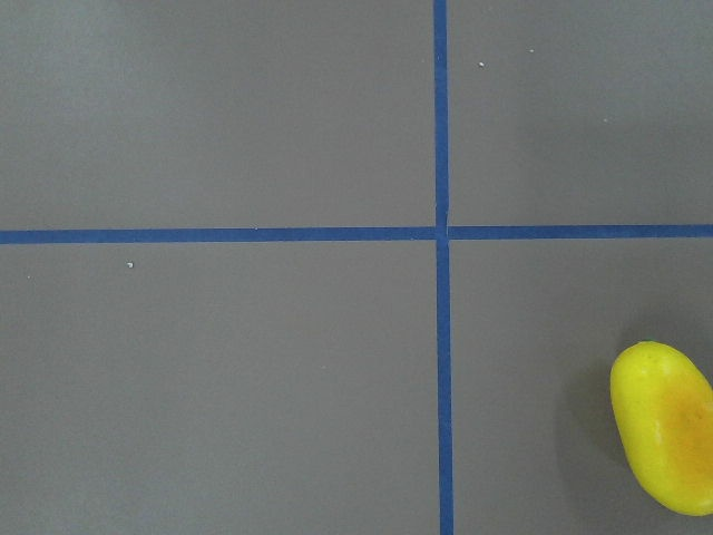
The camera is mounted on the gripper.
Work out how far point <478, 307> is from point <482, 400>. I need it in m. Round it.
0.07

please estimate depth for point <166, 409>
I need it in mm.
380

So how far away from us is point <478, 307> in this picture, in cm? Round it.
38

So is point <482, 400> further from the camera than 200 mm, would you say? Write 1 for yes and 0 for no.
1

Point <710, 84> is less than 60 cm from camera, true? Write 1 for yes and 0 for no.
1

